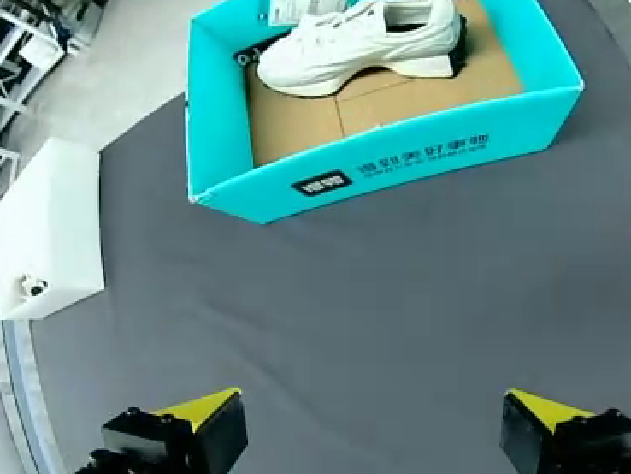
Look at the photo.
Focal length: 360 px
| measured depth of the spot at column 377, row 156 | 13.6 inches |
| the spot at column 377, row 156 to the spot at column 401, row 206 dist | 4.4 inches |
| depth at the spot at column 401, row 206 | 17.2 inches |
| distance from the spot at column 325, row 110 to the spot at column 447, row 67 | 7.0 inches |
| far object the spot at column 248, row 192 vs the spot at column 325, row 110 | the spot at column 325, row 110 |
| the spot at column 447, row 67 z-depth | 16.3 inches |
